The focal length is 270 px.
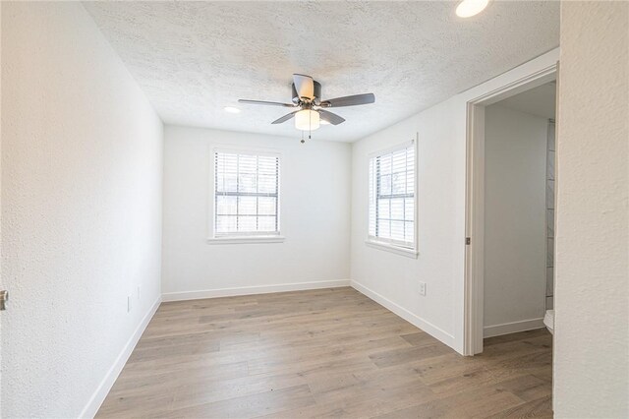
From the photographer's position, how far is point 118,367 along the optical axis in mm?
2025

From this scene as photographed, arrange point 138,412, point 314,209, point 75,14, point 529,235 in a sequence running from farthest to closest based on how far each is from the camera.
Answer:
point 314,209 > point 529,235 > point 138,412 > point 75,14

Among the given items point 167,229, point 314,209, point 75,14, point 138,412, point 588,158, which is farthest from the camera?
point 314,209

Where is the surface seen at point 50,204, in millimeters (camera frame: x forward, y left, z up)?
(1232, 1226, 25)

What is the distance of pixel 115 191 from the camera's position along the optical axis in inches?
77.4

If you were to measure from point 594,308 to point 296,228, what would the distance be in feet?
12.4

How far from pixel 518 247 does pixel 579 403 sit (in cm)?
289

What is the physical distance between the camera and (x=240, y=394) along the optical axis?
185cm

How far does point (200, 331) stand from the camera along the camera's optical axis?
277cm

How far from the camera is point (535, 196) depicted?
9.79ft

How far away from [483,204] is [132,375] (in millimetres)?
3235

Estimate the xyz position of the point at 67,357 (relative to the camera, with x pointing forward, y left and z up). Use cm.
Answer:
(137, 128, -76)

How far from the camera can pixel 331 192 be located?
441 cm

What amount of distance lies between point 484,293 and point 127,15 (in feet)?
11.9

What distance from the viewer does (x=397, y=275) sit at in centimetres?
336

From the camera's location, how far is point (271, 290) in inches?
159

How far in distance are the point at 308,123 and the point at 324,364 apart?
207cm

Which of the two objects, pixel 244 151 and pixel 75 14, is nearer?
pixel 75 14

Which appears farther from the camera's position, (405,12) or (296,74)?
(296,74)

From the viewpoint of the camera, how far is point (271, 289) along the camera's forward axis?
405 cm

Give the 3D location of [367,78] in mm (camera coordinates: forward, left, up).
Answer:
(2234, -443, 1106)

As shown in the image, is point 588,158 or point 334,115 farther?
point 334,115

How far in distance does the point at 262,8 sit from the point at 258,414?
2.42 metres
